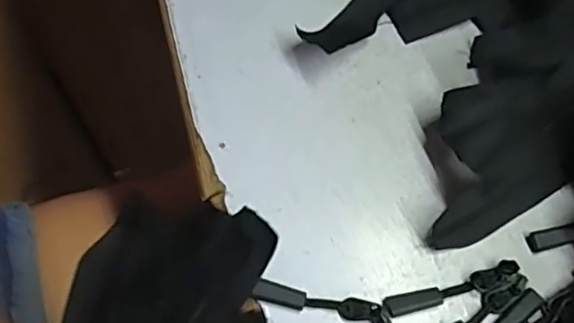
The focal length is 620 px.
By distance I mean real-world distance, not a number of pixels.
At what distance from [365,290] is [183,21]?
16.8 cm

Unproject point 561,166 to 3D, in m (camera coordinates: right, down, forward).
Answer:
(0.130, 0.002, 0.294)

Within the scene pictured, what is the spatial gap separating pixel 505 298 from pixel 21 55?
837 mm

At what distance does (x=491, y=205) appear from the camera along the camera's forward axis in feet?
0.913

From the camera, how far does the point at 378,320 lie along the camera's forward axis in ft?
0.856

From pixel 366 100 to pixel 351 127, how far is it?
0.017 metres

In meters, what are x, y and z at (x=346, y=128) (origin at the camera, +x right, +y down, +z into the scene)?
(0.029, -0.016, 0.304)

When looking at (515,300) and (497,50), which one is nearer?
(515,300)

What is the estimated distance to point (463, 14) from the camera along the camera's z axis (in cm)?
32.8

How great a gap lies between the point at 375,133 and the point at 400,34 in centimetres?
6.1

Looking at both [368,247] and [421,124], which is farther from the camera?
[421,124]

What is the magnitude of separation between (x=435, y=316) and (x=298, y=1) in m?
0.174

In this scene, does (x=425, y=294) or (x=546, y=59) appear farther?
(x=546, y=59)

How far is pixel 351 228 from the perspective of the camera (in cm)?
28.3

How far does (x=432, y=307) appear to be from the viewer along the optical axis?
0.871 feet

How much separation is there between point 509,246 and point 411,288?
0.167 ft

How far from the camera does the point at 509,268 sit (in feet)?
0.893

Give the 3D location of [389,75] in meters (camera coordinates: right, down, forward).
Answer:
(0.052, -0.044, 0.318)

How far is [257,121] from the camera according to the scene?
302 millimetres

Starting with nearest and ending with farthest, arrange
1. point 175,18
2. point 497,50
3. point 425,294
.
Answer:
point 425,294, point 497,50, point 175,18

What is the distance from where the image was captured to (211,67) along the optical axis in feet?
1.029

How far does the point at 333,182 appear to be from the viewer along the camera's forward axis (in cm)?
29.2

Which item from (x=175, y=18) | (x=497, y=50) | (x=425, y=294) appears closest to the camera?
(x=425, y=294)
